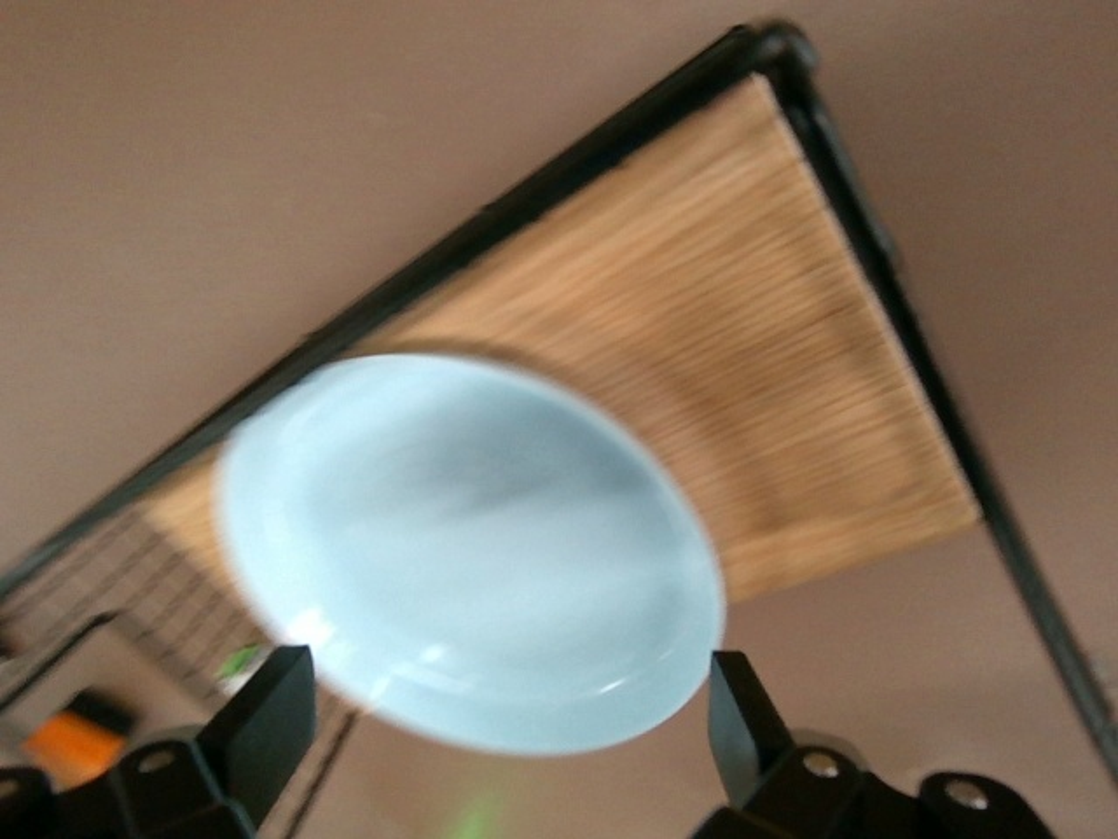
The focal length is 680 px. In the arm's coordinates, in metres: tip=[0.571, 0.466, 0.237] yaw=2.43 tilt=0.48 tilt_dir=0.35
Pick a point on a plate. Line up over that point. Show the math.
Plate: at (472, 551)
Going straight down, the gripper lands at: (584, 488)
Gap right in the image ~ -0.042 m
Gap up in the image ~ -0.037 m
Image right, in the arm's axes = (cos(yaw), sin(yaw)) = (cos(2.43), sin(2.43)) = (-0.757, 0.653)
Image up, in the arm's axes = (-sin(yaw), cos(yaw)) = (-0.653, -0.757)
Move = gap right * image right + gap up * image up = -0.042 * (-0.757, 0.653) + (-0.037) * (-0.653, -0.757) = (0.056, 0.001) m
Target = tip + move = (0.571, 0.466) + (0.056, 0.001) = (0.627, 0.467) m
Length of the move = sqrt(0.056**2 + 0.001**2) = 0.056 m
Lined up before the move (within 0.02 m)? 0.056 >= 0.02, so no
